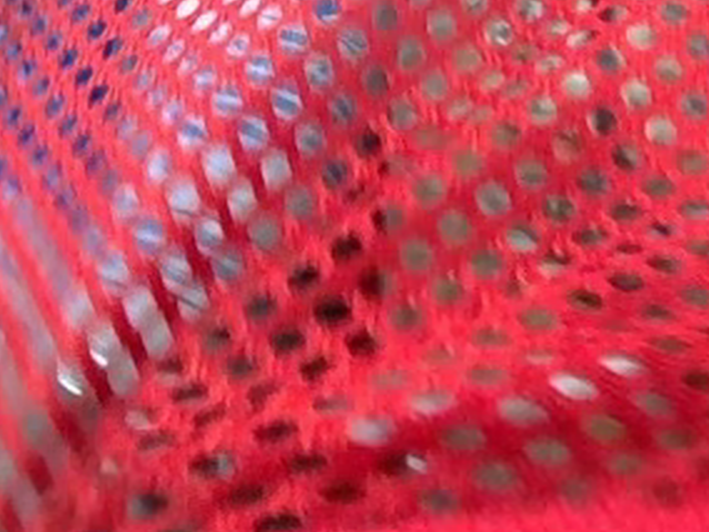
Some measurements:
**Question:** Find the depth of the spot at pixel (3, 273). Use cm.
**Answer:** 8 centimetres

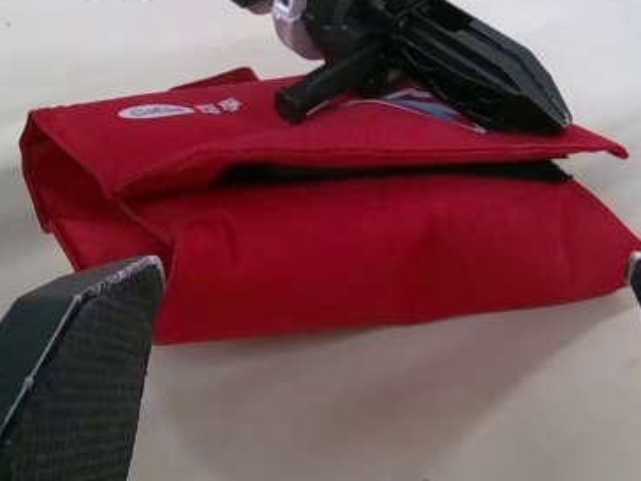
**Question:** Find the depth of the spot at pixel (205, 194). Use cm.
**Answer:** 22 centimetres

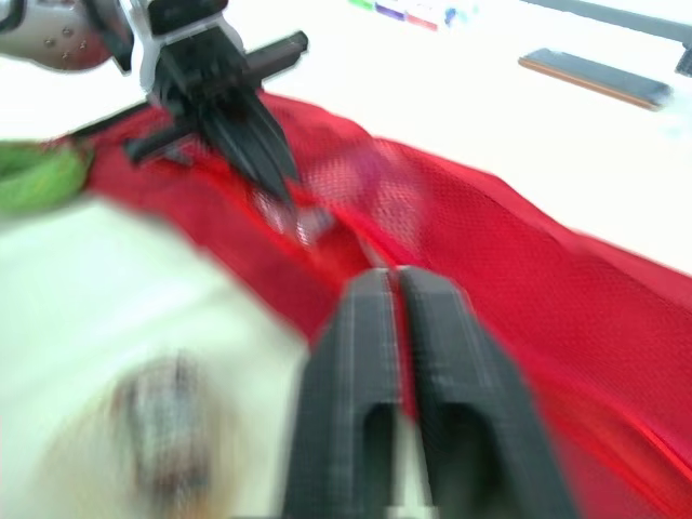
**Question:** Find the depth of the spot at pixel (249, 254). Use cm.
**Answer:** 21 centimetres

